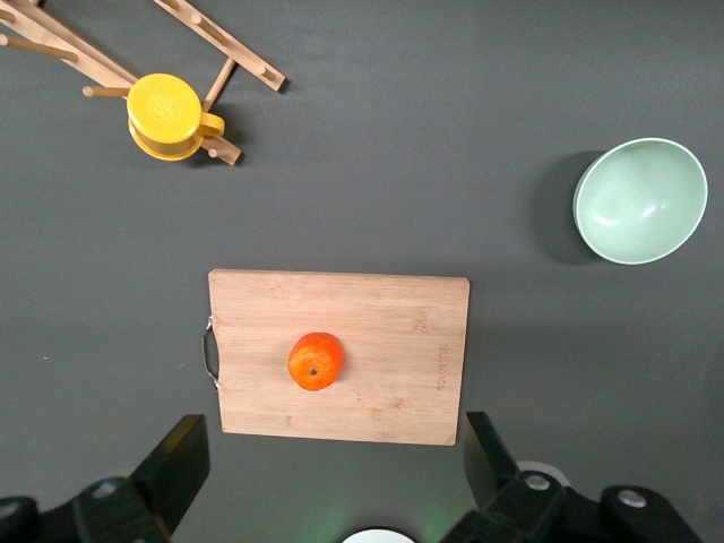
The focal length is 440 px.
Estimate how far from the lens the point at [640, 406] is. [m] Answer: 0.59 m, roughly.
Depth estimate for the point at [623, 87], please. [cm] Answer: It's about 49 cm away.
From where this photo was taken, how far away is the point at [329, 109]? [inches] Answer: 20 in.
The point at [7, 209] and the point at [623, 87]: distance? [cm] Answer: My estimate is 77 cm.
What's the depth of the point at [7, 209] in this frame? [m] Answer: Roughly 0.57 m.
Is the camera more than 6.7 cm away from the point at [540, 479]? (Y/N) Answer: Y
